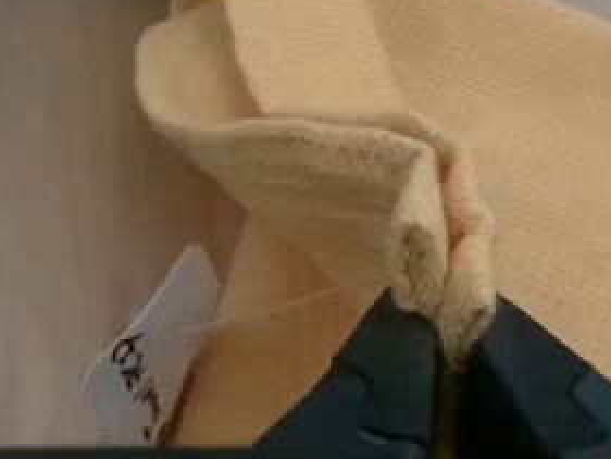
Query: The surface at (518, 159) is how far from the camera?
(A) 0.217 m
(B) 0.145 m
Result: (A) 0.217 m
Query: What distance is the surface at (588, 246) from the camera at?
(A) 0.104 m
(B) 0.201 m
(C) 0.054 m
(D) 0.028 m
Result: (B) 0.201 m
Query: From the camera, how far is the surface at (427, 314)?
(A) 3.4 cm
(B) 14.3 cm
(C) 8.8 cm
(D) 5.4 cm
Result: (C) 8.8 cm
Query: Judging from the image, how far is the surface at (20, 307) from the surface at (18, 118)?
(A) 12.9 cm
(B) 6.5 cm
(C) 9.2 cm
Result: (B) 6.5 cm
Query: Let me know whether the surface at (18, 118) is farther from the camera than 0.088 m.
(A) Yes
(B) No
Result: (A) Yes
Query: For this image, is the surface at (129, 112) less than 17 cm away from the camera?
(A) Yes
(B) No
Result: (B) No
